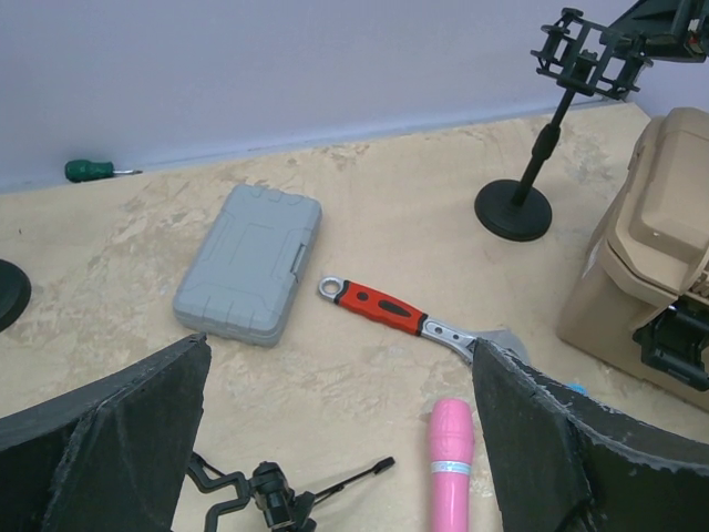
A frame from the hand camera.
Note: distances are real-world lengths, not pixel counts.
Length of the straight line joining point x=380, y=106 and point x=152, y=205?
Roughly 37.1 cm
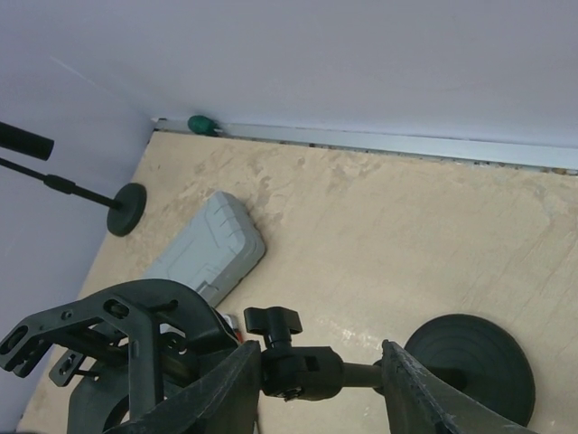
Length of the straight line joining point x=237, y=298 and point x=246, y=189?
Roughly 14.7 cm
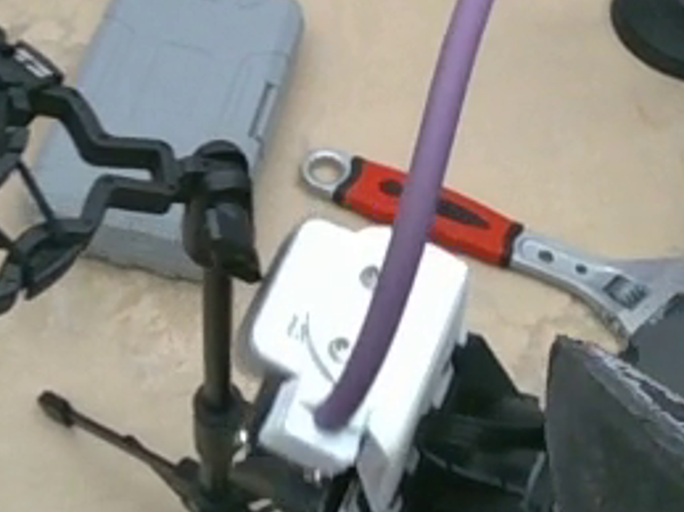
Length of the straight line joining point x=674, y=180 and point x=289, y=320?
Roughly 48.8 cm
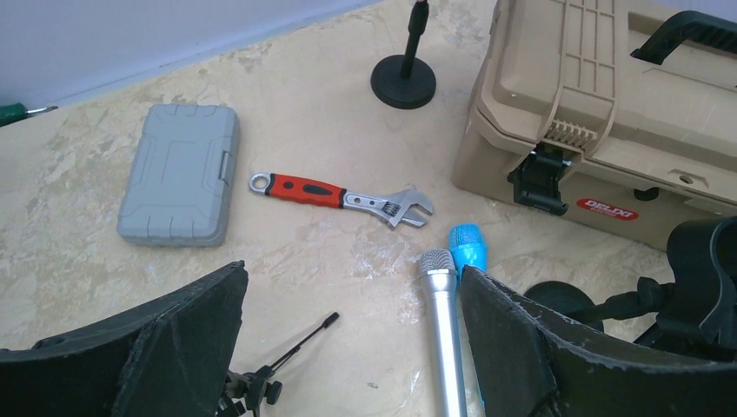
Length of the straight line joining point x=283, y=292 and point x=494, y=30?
Roughly 41.0 cm
